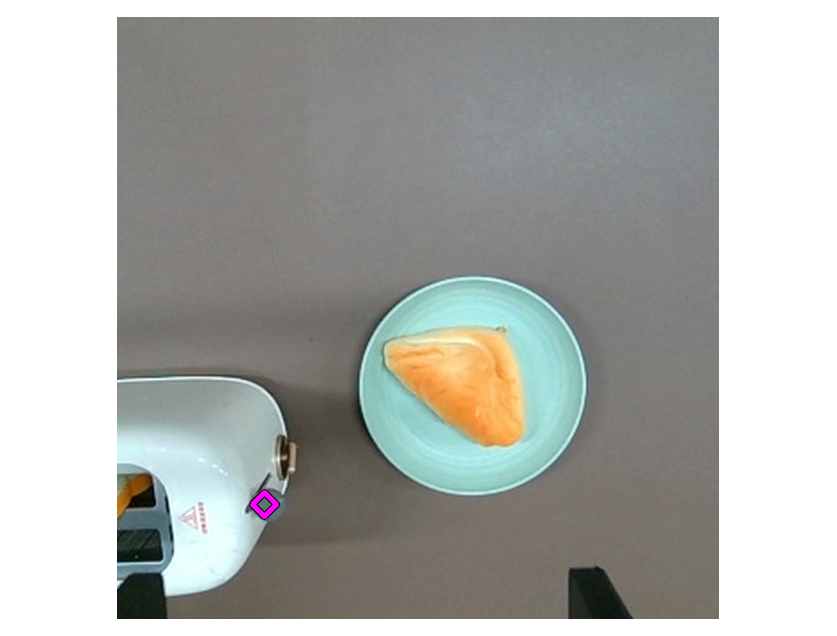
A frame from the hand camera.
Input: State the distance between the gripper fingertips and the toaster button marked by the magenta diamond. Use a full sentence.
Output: From the end effector fingertips to the toaster button marked by the magenta diamond it is 36.6 cm.
